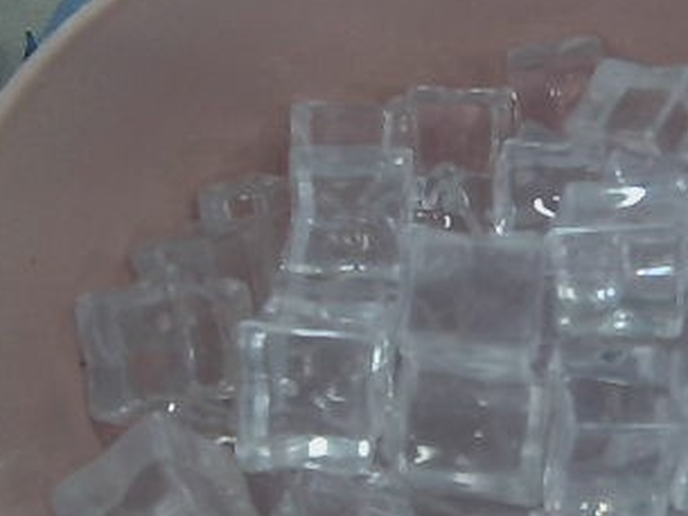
est. distance pixel (x=680, y=460) to pixel (x=472, y=28) (metres)	0.11
pixel (x=107, y=129) z-depth (metres)	0.20
pixel (x=77, y=386) distance to camera (metres)	0.18
depth at pixel (x=653, y=194) (metres)	0.19
pixel (x=680, y=460)-pixel (x=472, y=28) closer to camera	pixel (x=680, y=460)
distance from pixel (x=653, y=194) to pixel (x=77, y=386) (metres)	0.11
